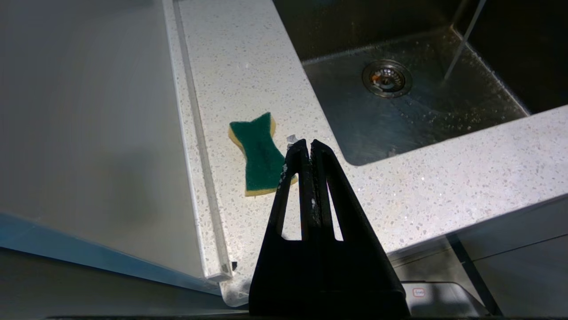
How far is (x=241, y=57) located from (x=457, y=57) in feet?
1.92

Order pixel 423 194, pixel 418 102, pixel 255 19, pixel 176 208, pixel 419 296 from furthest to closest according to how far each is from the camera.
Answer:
pixel 419 296 → pixel 418 102 → pixel 255 19 → pixel 423 194 → pixel 176 208

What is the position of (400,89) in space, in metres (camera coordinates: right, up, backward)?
(0.276, 0.177, -0.693)

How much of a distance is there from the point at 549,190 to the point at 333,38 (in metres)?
0.54

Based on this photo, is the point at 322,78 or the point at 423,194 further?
the point at 322,78

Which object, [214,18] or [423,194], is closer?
[423,194]

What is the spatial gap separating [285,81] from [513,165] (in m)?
0.31

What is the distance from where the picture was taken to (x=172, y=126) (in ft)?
1.06

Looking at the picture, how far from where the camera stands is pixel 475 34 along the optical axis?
0.74 metres

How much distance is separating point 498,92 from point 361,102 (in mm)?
328

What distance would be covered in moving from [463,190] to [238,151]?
27.7 cm

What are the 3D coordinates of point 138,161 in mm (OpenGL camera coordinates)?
(-110, 1, -216)

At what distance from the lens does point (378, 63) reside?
2.415ft

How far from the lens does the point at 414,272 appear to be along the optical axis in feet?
3.50

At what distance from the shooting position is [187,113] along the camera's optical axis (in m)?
0.37

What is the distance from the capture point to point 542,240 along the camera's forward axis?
742 millimetres

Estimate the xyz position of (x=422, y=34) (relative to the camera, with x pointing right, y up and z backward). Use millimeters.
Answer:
(366, 344, -766)

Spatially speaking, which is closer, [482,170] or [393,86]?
[482,170]

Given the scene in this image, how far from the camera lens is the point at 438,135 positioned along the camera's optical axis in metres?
0.63

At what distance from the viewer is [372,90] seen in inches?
27.22

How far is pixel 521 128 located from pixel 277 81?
1.083 feet

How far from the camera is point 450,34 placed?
76.7 cm

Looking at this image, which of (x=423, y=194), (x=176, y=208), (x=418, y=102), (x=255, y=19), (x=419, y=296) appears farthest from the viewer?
(x=419, y=296)
